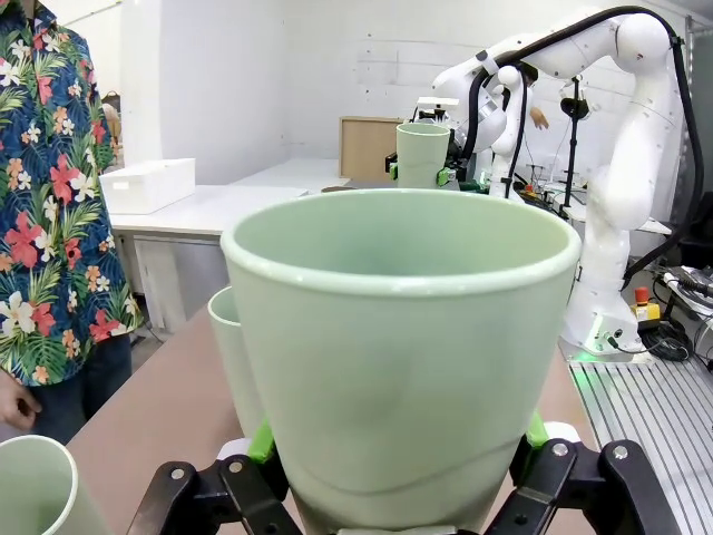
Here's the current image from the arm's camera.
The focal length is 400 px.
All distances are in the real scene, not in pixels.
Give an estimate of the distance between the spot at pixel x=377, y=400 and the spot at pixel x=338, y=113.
361.8 centimeters
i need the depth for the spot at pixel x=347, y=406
7.2 centimeters
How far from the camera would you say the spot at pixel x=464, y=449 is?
7.7 centimeters
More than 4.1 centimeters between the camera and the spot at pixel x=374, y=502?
Yes
